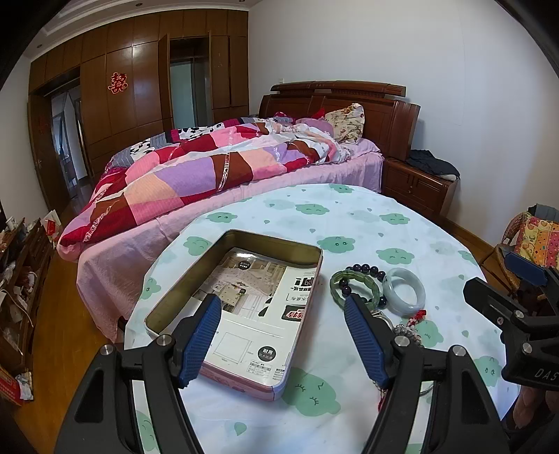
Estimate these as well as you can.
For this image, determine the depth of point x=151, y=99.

That's 2.078m.

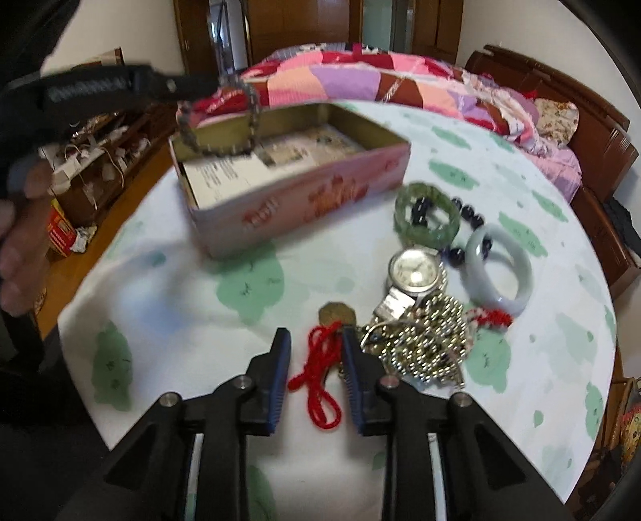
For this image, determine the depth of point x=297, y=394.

That's 0.117m.

